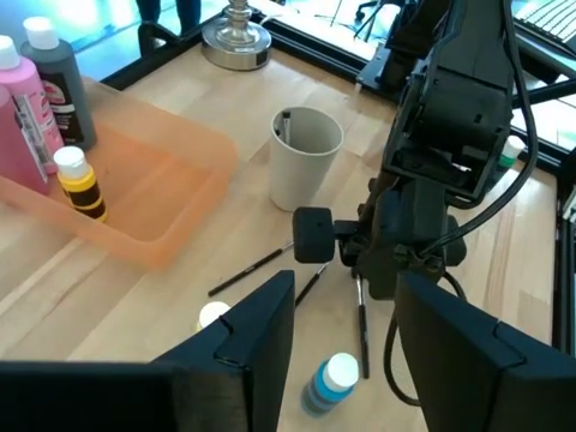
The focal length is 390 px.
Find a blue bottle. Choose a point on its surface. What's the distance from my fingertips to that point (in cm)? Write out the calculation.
Where the fingertips would meet: at (344, 287), depth: about 11.0 cm
Blue bottle: at (330, 385), depth: about 31.4 cm
Forward = object depth - fingertip depth = 31.4 - 11.0 = 20.4 cm
Right of the fingertips: about 0.8 cm
Down from the fingertips: about 11.5 cm
Straight-line distance = sqrt(forward^2 + right^2 + down^2) = sqrt(20.4^2 + 0.8^2 + 11.5^2) = 23.4 cm
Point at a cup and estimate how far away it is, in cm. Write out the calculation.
Location: (303, 155)
Edges: (270, 157), (331, 161)
Span in the image = sqrt((331 - 270)^2 + (161 - 157)^2) = 61 px
Actual span: about 7.2 cm
Distance = focal length * actual span / span in the image = 390 * 7.2 / 61 = 46.0 cm
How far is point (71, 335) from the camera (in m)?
0.38
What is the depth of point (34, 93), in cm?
40.5
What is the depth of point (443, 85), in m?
0.28
